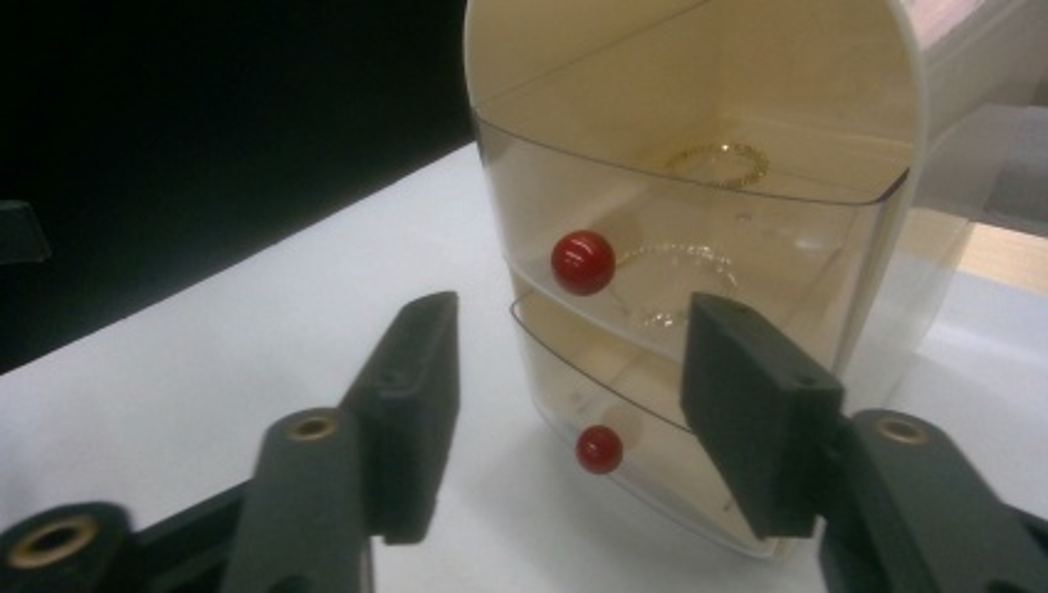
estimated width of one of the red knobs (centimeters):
1.6
